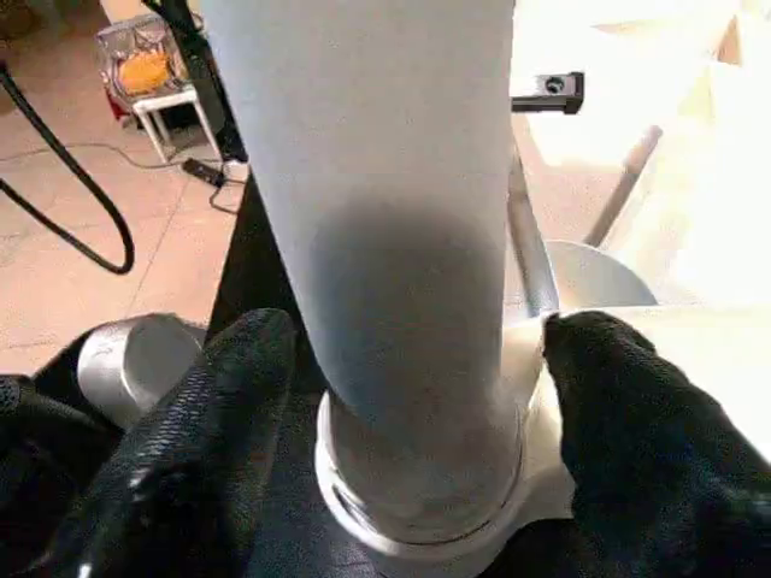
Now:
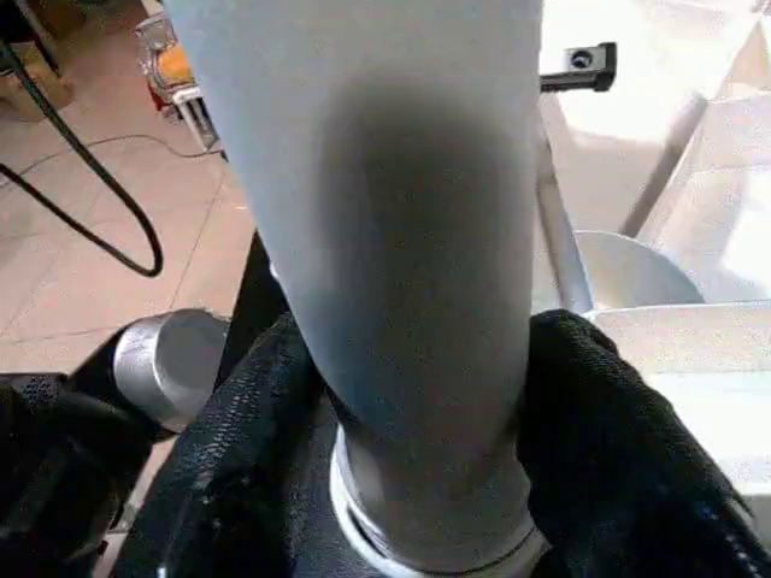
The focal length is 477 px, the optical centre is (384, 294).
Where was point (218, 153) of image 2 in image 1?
[178, 165]
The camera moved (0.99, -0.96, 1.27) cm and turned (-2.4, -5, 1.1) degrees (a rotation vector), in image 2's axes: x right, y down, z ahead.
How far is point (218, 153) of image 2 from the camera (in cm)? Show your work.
Same point in image 1: (178, 165)
Lens distortion: small
Without the rotation = (178, 165) rotated by (2.4, 5, -1.1) degrees = (221, 152)
Parallax in x = 221 − 218 = 3 px, too small to triangulate
Depth ≈ 184.6 cm
